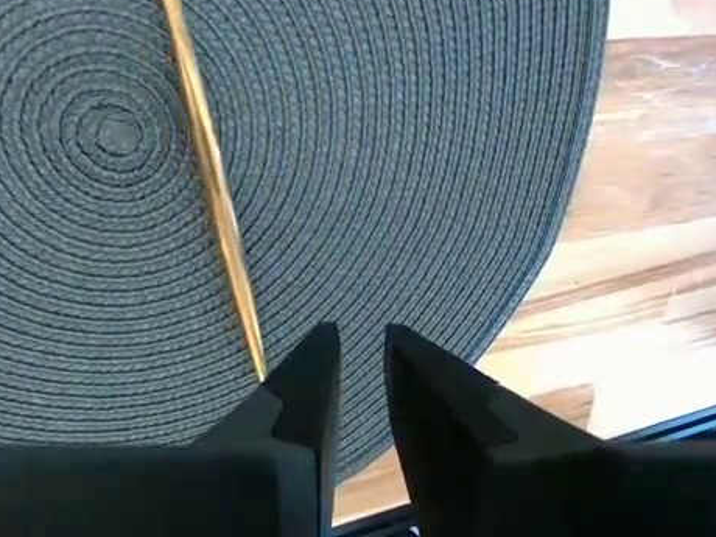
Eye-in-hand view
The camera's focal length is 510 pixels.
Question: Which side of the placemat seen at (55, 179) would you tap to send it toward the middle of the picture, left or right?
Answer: left

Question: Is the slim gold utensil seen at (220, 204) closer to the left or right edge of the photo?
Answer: left

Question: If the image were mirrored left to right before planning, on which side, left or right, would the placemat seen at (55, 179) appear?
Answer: right

